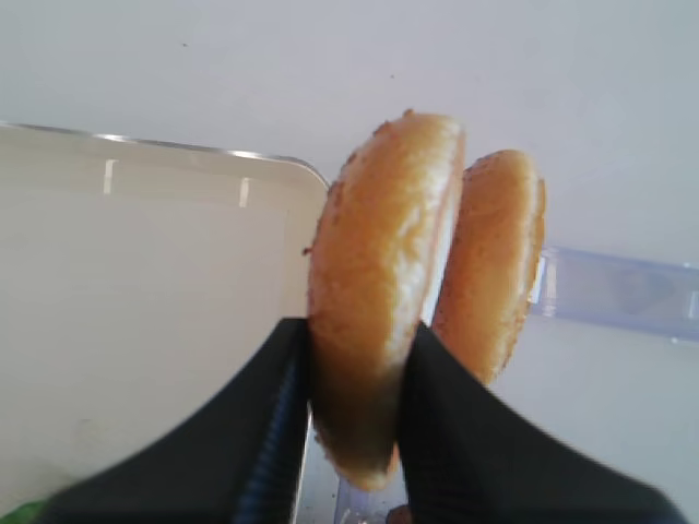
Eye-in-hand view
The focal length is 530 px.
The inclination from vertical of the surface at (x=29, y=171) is 89°.
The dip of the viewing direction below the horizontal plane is 80°.
